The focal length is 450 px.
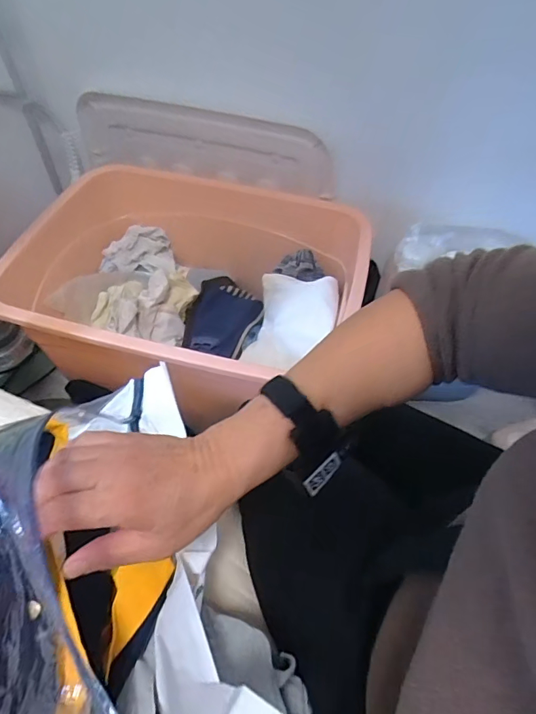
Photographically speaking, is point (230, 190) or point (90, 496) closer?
point (90, 496)

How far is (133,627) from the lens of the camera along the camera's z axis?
0.408 meters

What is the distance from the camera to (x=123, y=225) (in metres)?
1.247

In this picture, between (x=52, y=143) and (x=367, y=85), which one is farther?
(x=52, y=143)

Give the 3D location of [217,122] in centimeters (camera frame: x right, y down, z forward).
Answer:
(-12.4, -58.0, 111.7)

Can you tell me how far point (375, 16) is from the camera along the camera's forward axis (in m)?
0.553

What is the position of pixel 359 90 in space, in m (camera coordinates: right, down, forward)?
(0.159, -0.464, 0.787)

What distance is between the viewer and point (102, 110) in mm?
1221

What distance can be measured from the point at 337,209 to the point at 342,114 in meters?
0.212

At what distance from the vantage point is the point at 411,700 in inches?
9.00

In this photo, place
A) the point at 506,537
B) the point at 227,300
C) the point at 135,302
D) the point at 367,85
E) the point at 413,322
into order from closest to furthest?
the point at 506,537, the point at 413,322, the point at 367,85, the point at 135,302, the point at 227,300

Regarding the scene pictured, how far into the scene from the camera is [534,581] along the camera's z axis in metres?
0.193

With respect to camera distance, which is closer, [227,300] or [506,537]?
[506,537]

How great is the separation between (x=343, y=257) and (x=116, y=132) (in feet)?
2.385

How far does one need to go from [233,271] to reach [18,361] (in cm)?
64.0

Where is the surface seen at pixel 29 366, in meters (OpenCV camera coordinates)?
(-0.631, 0.025, 1.199)

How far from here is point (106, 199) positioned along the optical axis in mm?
1180

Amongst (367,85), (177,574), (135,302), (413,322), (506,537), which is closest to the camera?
(506,537)

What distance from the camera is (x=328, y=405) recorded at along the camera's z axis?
13.43 inches

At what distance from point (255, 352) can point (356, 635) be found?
675 millimetres

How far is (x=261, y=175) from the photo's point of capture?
120.8 cm

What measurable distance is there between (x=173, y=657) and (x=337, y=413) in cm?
21.1

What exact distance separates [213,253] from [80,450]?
3.367 feet
